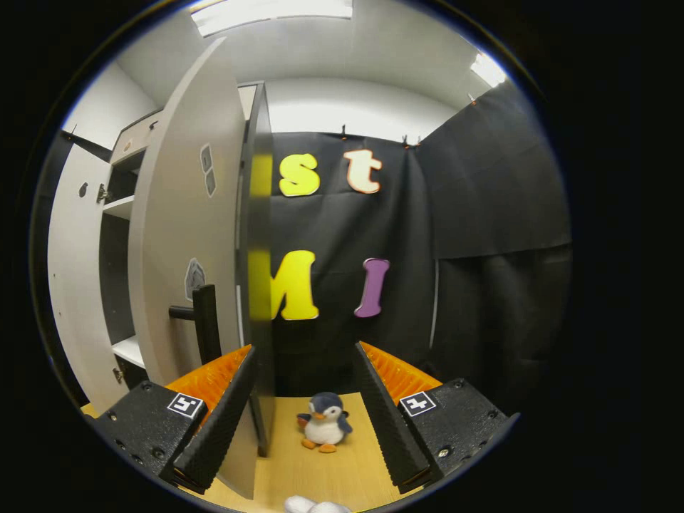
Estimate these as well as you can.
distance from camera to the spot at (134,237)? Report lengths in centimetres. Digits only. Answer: 8.5
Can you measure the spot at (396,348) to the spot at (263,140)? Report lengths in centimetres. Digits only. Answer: 113.6
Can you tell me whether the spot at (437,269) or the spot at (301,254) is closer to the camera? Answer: spot at (301,254)
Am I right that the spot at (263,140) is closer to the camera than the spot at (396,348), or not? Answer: yes
